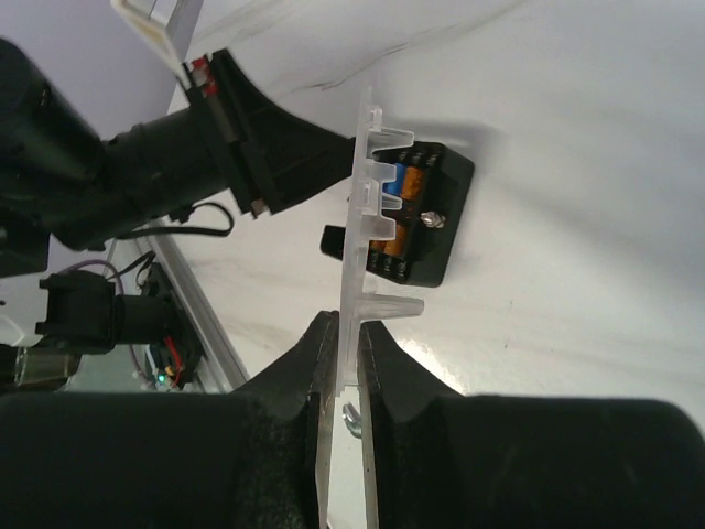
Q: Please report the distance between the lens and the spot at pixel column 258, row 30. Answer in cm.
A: 49.2 centimeters
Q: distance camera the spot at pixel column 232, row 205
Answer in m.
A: 0.487 meters
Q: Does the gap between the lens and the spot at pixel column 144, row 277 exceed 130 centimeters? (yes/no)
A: No
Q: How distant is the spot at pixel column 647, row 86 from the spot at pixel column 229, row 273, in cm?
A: 39.8 centimeters
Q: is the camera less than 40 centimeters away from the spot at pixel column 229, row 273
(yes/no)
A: No
